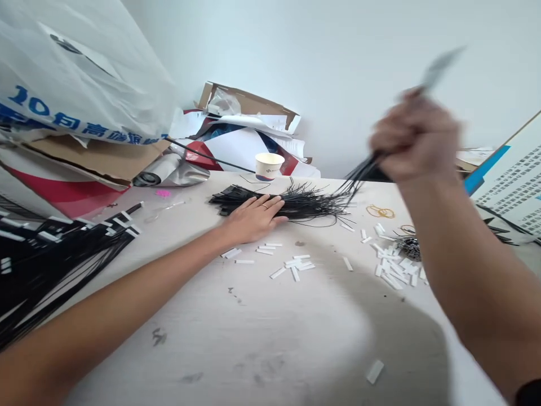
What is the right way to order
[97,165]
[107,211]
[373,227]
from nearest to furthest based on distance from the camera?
[97,165], [107,211], [373,227]

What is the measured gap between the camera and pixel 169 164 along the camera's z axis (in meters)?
0.42

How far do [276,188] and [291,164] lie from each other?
49.4 centimetres

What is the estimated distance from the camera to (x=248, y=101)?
0.86 m

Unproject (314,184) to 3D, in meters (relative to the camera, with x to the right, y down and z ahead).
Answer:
(0.117, -0.066, 0.509)

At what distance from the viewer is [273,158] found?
457 millimetres

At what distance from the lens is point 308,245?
337mm

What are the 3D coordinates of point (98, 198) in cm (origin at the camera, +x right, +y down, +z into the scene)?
(-31.3, -1.1, 30.2)

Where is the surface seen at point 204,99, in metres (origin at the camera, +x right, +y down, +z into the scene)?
(-0.279, -0.572, 0.745)

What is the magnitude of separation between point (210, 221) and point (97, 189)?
0.21 meters

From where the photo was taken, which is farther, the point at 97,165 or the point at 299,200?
the point at 299,200

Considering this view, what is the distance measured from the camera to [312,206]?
42.3cm

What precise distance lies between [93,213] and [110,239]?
8.8 centimetres

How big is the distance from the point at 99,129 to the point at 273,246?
0.33 metres

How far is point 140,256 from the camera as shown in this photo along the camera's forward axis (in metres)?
0.26

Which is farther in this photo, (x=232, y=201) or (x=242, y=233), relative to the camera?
(x=232, y=201)

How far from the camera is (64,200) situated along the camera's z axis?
25.0cm

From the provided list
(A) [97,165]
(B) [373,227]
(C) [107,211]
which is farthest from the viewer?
(B) [373,227]

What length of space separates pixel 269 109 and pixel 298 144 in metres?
0.26

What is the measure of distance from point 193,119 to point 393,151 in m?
0.80

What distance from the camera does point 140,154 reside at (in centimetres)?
33.1

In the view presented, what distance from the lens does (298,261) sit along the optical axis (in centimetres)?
30.1
